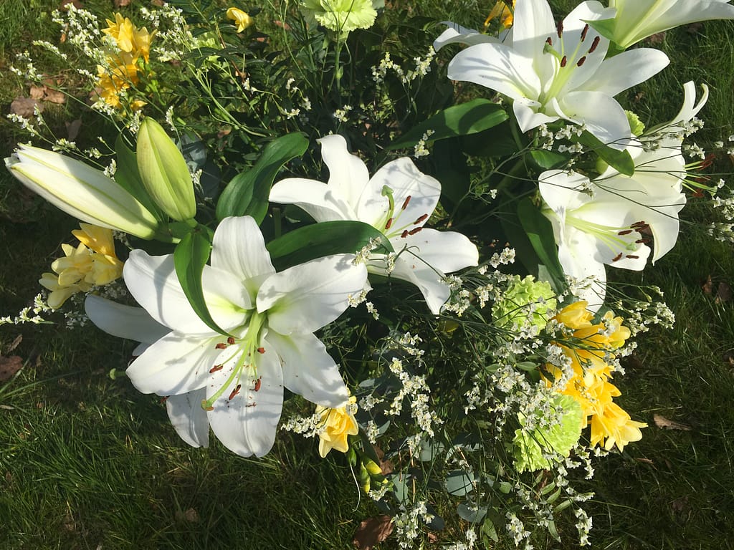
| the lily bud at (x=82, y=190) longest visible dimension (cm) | 10.1 |
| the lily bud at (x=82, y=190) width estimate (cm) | 3.2 |
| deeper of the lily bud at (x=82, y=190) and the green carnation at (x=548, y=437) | green carnation |
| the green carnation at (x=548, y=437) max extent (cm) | 6.9 |
